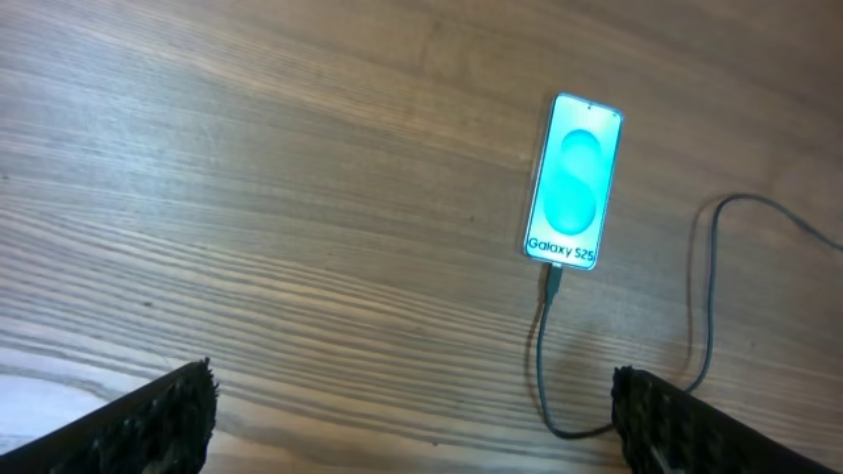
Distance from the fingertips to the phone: 326 mm.
